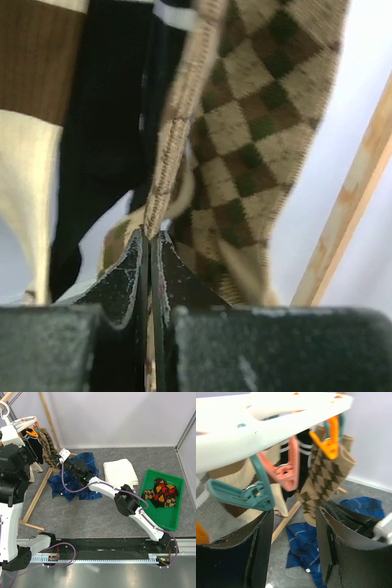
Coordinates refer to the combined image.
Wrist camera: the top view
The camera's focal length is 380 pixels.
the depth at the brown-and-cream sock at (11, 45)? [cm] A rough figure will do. 19 centimetres
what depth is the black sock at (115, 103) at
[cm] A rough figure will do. 22 centimetres
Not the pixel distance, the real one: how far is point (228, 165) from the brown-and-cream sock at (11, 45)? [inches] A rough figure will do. 5 inches
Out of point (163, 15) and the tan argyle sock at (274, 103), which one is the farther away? point (163, 15)
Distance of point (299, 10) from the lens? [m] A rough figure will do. 0.14 metres
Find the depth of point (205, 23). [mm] 102 millimetres
